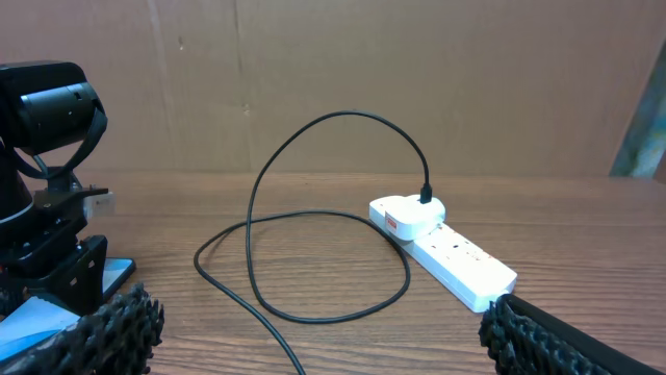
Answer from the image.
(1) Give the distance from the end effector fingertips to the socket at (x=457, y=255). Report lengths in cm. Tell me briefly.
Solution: Close to 31 cm.
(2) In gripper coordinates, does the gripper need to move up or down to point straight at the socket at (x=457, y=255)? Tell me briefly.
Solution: Shift down.
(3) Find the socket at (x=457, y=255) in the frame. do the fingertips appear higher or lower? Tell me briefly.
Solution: In the frame, the fingertips appear lower than the socket at (x=457, y=255).
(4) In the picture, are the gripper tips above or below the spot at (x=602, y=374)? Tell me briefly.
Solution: The gripper tips appear above the spot at (x=602, y=374) in the picture.
